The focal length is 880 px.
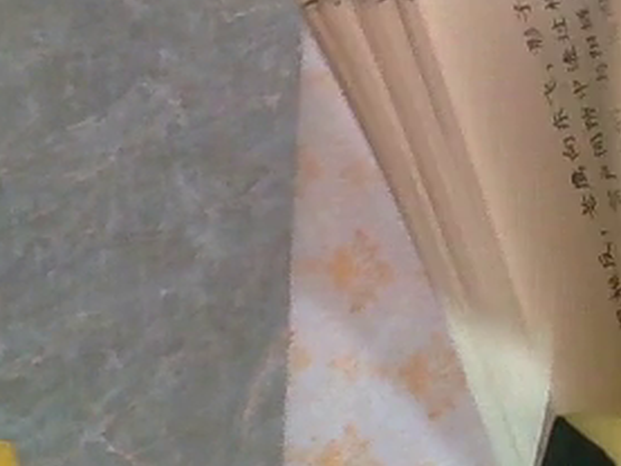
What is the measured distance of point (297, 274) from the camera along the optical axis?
0.674 meters

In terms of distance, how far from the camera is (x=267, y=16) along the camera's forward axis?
57.7cm

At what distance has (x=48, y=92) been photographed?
0.393m

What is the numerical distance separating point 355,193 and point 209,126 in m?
0.166

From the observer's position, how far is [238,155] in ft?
1.822

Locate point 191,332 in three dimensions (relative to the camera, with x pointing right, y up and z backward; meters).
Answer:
(-0.069, -0.057, -0.520)

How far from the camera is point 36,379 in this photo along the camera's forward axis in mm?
403

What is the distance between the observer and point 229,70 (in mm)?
539

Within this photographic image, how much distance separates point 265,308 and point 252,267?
36 millimetres

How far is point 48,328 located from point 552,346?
33.1 cm

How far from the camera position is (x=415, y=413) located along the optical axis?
0.639 metres

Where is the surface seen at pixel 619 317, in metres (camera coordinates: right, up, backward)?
(0.040, -0.011, -0.118)

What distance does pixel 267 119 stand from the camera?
587 mm

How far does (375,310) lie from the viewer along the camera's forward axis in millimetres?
650

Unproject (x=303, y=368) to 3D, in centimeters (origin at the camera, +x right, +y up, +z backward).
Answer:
(-0.6, -10.0, -67.4)
